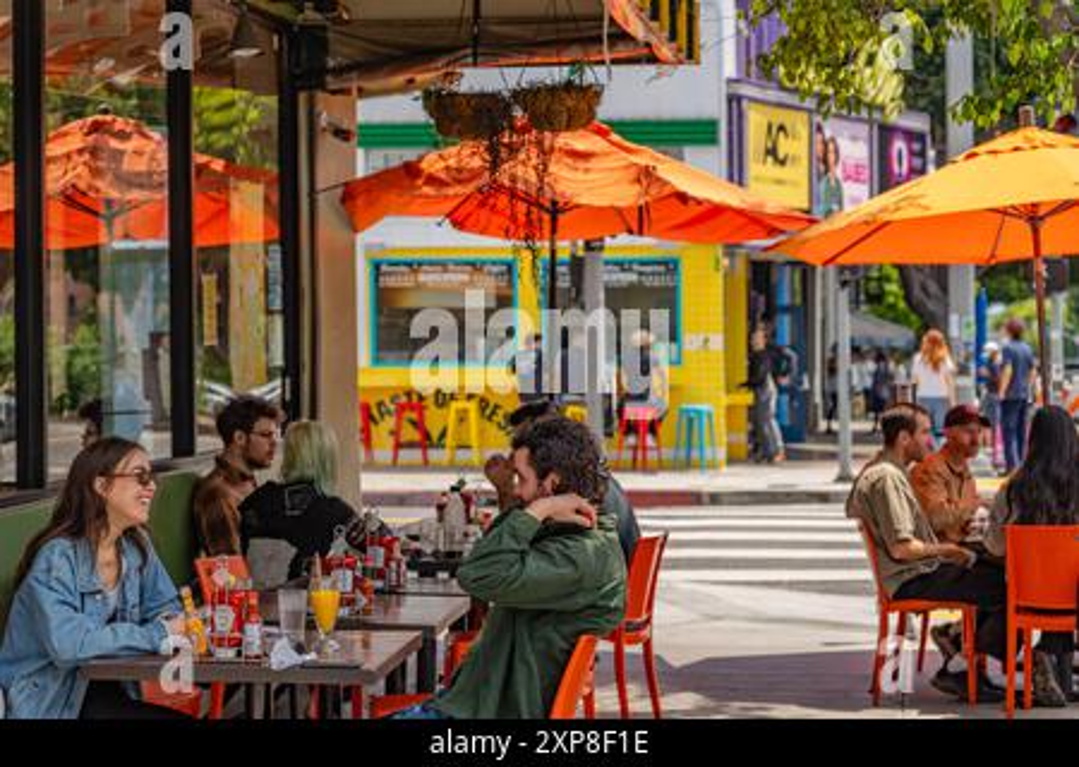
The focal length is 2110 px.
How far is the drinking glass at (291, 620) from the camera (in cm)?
685.9
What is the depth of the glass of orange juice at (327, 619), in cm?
696.5
